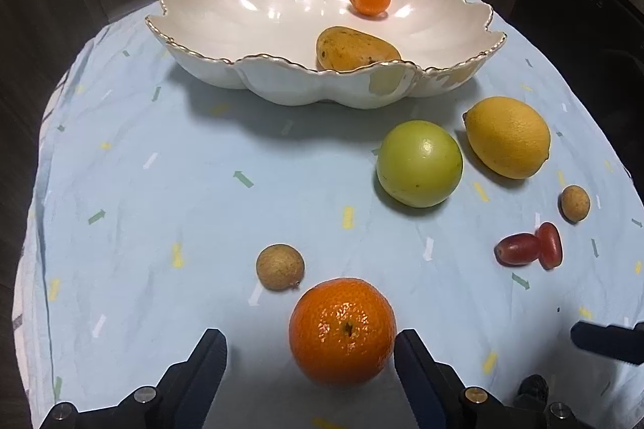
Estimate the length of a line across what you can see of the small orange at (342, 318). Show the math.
True size ~ 4.5 cm
Endpoints: (342, 278), (342, 384)
Apparent size = 384 - 278 = 106 px
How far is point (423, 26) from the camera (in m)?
0.232
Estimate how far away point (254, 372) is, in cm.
14.2
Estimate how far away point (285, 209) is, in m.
0.174
